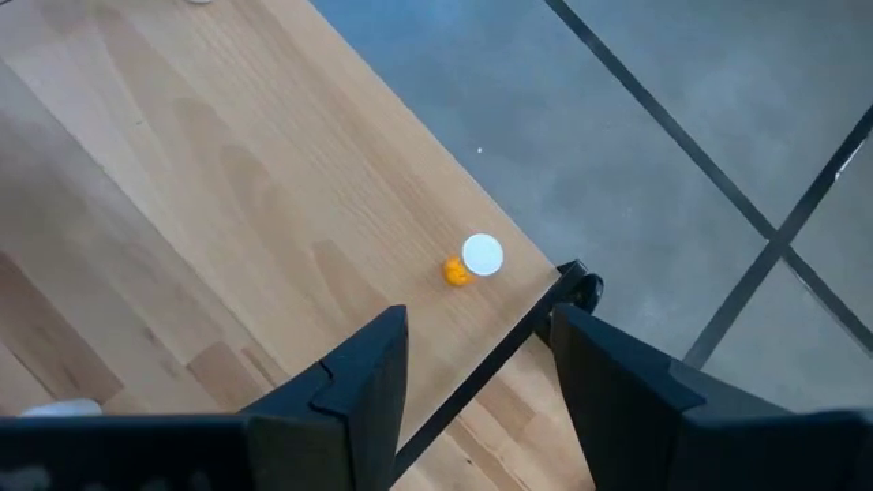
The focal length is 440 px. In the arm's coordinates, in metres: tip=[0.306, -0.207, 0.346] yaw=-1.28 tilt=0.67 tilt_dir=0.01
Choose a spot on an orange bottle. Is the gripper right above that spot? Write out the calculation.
Orange bottle: pixel (471, 259)
Where the gripper would land: (396, 356)
Offset right in the image ~ 0.038 m
Offset up in the image ~ 0.056 m
Image right, in the arm's axes = (cos(yaw), sin(yaw)) = (cos(-1.28), sin(-1.28)) = (0.287, -0.958)
Image up, in the arm's axes = (-sin(yaw), cos(yaw)) = (0.958, 0.287)
Move = offset right * image right + offset up * image up = 0.038 * (0.287, -0.958) + 0.056 * (0.958, 0.287) = (0.065, -0.020) m
New position = tip + move = (0.306, -0.207) + (0.065, -0.020) = (0.371, -0.227) m
Length of the move = sqrt(0.065**2 + (-0.020)**2) = 0.068 m
Lined up (within 0.02 m)? 0.068 >= 0.02, so no
